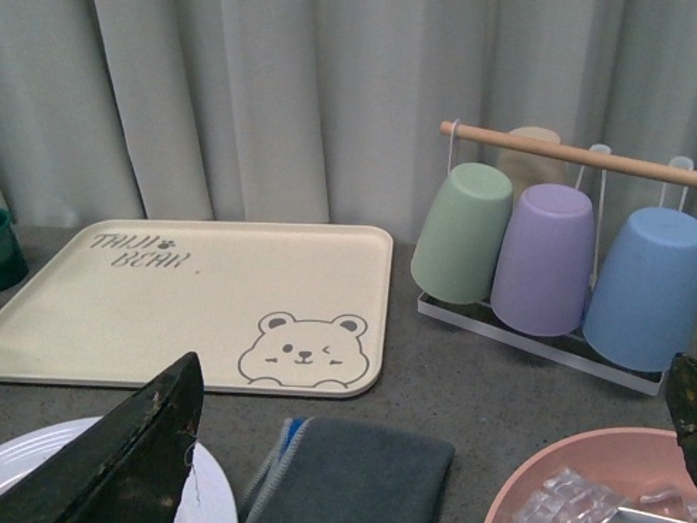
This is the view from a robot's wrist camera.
Distance from the end of the fingers to the pink bowl at (621, 447), please. Answer in metres. A rough figure will do.

Distance from the claw tips to the pink bowl at (621, 447) is estimated at 0.27 metres.

